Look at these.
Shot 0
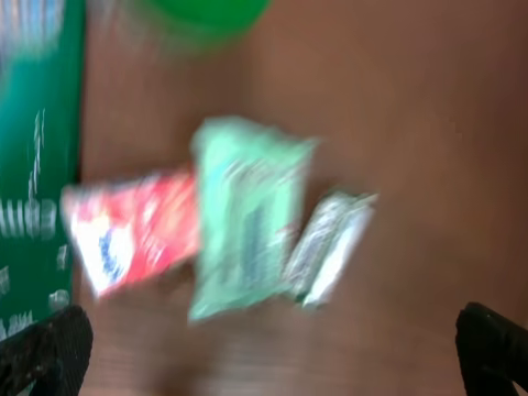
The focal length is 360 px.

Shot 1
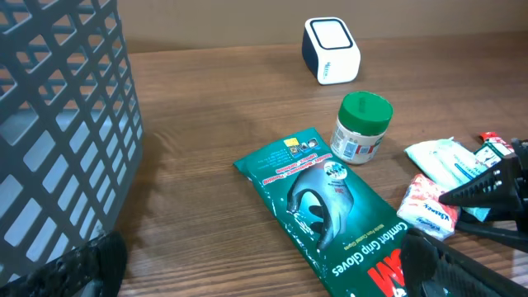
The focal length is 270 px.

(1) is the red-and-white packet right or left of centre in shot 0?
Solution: Left
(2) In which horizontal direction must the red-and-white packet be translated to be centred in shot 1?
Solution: Left
